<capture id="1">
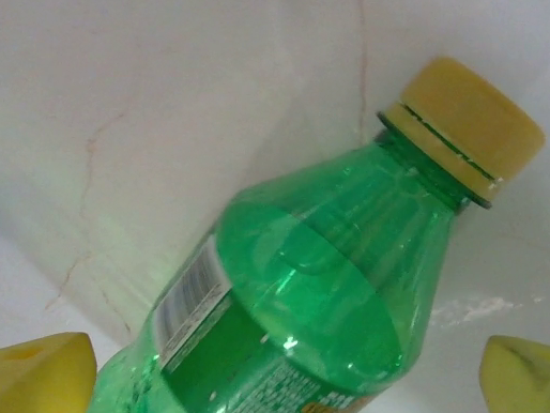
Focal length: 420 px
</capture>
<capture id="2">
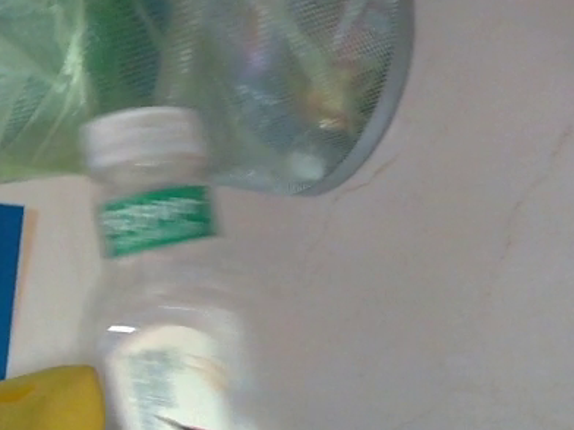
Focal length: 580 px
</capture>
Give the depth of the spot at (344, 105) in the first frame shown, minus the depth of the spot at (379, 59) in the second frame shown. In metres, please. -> -0.239 meters
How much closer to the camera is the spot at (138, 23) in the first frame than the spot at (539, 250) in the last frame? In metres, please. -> 0.141 meters
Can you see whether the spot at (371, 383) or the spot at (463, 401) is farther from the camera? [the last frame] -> the spot at (371, 383)
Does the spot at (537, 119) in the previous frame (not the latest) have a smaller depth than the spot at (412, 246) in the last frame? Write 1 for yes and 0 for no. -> 1
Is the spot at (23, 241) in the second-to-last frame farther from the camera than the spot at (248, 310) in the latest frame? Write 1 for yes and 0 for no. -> 0
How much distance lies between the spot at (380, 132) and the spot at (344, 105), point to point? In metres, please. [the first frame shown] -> 0.014 meters
